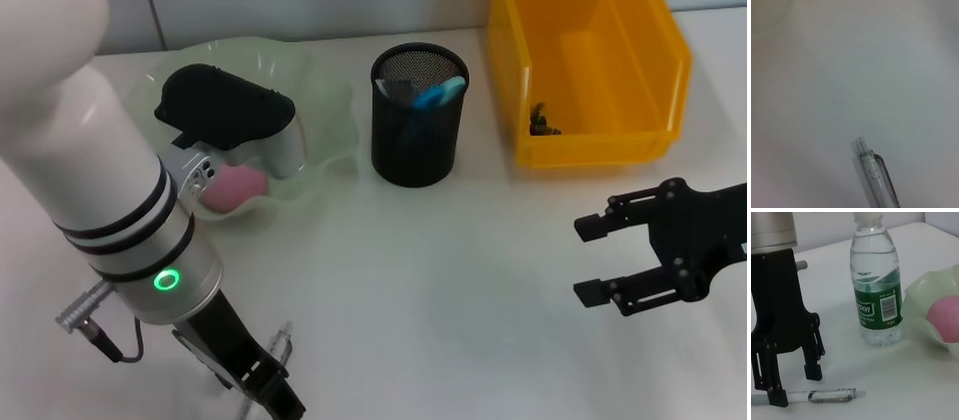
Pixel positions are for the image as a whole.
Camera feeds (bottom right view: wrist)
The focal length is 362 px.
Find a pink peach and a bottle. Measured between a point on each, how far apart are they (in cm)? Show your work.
Pink peach: pixel (956, 317), depth ≈ 41.8 cm
Bottle: pixel (875, 285), depth ≈ 42.9 cm
Gap in the image plane ≈ 10.0 cm
Depth gap = 42.9 - 41.8 = 1.1 cm
Distance = √(gap in the image plane² + depth gap²) = √(10.0² + 1.1²) = 10.1 cm
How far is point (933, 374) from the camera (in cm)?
41.9
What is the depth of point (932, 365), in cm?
43.4
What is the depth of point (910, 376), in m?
0.42
